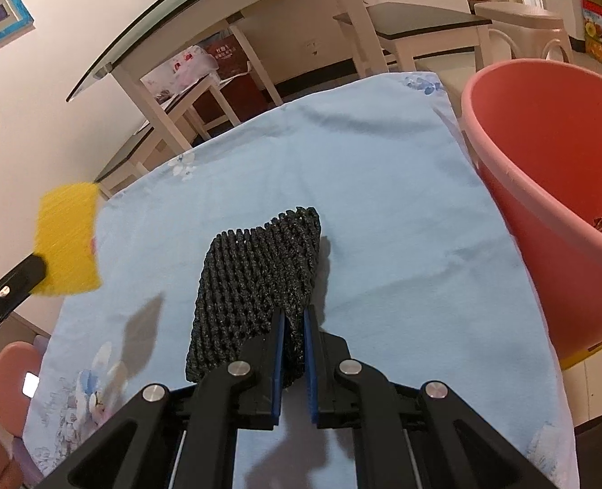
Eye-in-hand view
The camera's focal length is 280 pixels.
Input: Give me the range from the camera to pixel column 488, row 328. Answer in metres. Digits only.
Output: 0.095
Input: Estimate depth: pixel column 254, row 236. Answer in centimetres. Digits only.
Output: 16.7
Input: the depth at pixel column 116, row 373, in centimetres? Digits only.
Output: 17.9
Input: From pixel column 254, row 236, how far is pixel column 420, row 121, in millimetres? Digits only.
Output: 152
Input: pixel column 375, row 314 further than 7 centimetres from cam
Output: yes
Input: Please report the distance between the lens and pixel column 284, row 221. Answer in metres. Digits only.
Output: 0.161
